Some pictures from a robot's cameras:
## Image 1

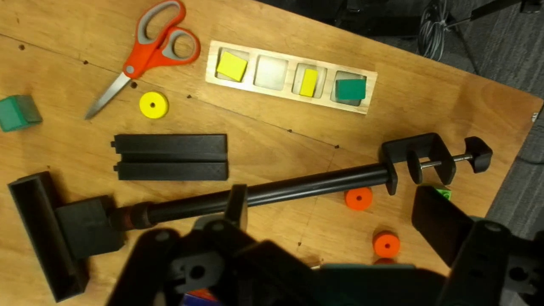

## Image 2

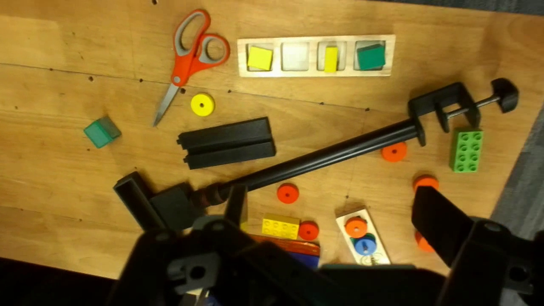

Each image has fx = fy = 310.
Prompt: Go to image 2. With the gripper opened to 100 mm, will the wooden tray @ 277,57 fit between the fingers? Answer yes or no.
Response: yes

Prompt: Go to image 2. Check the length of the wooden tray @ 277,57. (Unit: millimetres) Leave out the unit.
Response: 217

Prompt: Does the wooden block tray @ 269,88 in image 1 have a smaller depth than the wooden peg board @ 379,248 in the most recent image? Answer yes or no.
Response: yes

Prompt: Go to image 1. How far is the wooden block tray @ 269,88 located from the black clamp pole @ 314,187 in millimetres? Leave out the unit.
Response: 141

